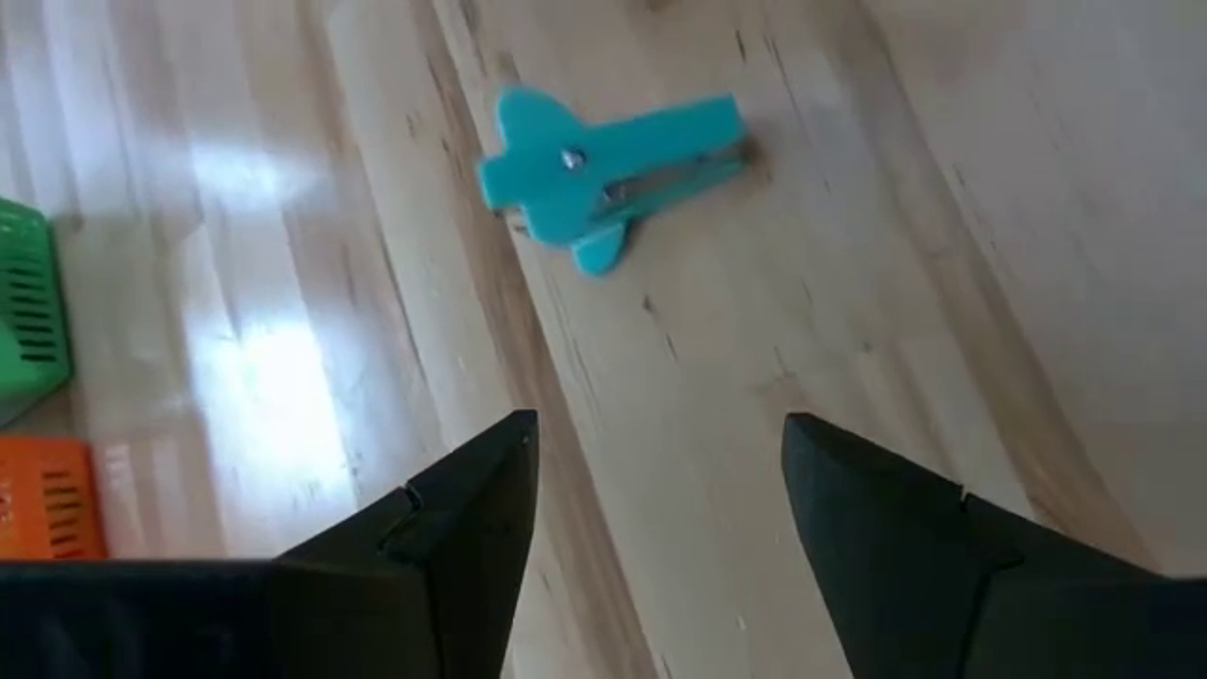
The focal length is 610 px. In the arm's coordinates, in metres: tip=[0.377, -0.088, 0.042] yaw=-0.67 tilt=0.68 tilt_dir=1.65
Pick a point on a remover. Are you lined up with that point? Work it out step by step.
Remover: pixel (604, 161)
Going straight down, the gripper lands at: (731, 446)
Error right in the picture ≈ -0.013 m
Error up in the picture ≈ 0.058 m
Picture right, in the arm's axes = (cos(yaw), sin(yaw)) = (cos(-0.67), sin(-0.67)) = (0.784, -0.621)
Picture up, in the arm's axes = (-sin(yaw), cos(yaw)) = (0.621, 0.784)
Move = error right * picture right + error up * picture up = -0.013 * (0.784, -0.621) + 0.058 * (0.621, 0.784) = (0.026, 0.054) m
Goal = tip + move = (0.377, -0.088) + (0.026, 0.054) = (0.403, -0.034) m
Length of the move = sqrt(0.026^2 + 0.054^2) = 0.060 m
Lined up (within 0.02 m)? 0.060 >= 0.02, so no
